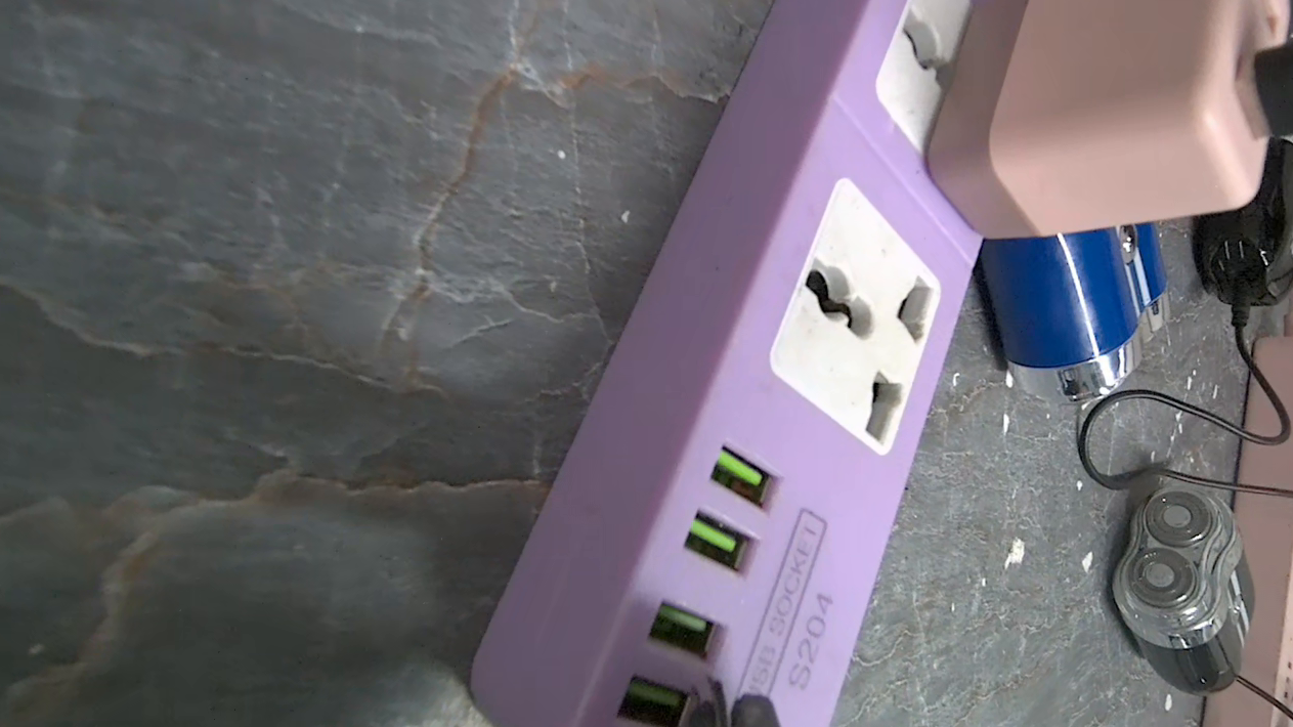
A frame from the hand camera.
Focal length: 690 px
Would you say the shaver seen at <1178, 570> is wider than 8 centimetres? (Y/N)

N

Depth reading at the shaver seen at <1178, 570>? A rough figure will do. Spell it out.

twenty-four centimetres

